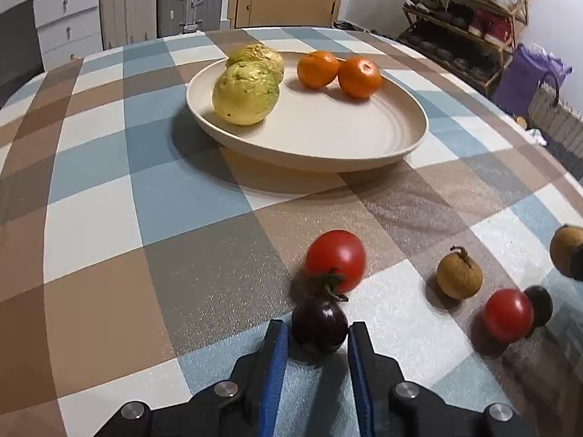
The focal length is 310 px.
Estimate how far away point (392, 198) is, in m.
0.20
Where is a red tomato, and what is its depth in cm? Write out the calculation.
Position in the image: (339, 253)
Edges: (313, 243), (363, 273)
Size in pixels = sqrt((363 - 313)^2 + (273 - 243)^2) = 58 px
Physical size ≈ 2.6 cm
Distance = focal length * physical size / size in pixels = 310 * 2.6 / 58 = 13.9 cm
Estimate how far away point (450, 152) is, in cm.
26.4
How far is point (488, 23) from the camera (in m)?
1.07
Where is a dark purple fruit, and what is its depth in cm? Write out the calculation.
Position in the image: (320, 326)
Edges: (299, 304), (340, 345)
Size in pixels = sqrt((340 - 299)^2 + (345 - 304)^2) = 58 px
Physical size ≈ 2.3 cm
Distance = focal length * physical size / size in pixels = 310 * 2.3 / 58 = 12.3 cm
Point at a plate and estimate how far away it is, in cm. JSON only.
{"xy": [314, 130], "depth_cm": 23.4}
